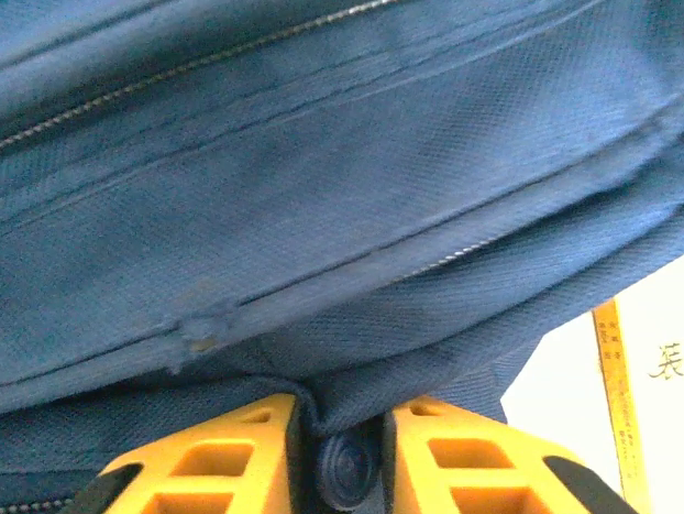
Pixel 70,469 appears at a camera distance of 3.3 inches.
Looking through the camera, pixel 157,393 is about 3.5 inches away.
Seen from the camera, pixel 236,68 lies at a depth of 3.0 inches.
The depth of pixel 322,58 is 3.1 inches.
Pixel 530,165 lies at roughly 3.0 inches from the camera.
Judging by eye, pixel 180,353 is 3.1 inches from the camera.
The photo places pixel 481,407 at a depth of 3.8 inches.
